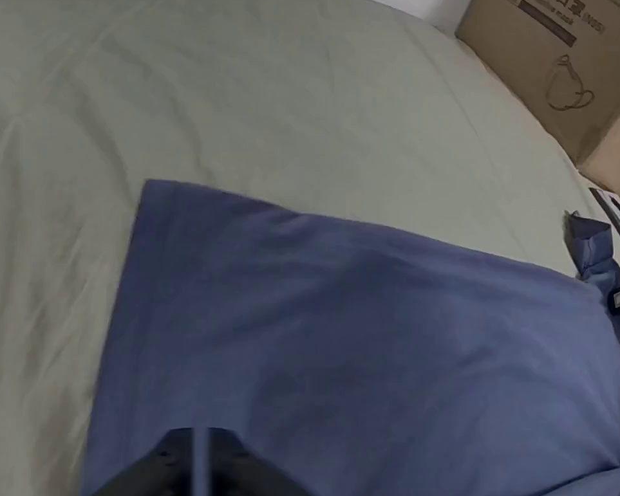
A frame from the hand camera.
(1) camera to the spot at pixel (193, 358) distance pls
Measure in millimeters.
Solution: 165 millimeters
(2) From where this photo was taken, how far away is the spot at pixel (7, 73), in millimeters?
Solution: 246 millimeters
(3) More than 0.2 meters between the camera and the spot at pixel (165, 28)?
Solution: Yep
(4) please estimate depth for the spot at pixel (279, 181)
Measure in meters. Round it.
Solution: 0.27 meters
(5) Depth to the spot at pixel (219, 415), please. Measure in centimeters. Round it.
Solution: 15 centimeters
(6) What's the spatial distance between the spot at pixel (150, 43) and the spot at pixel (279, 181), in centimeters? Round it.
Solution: 24 centimeters
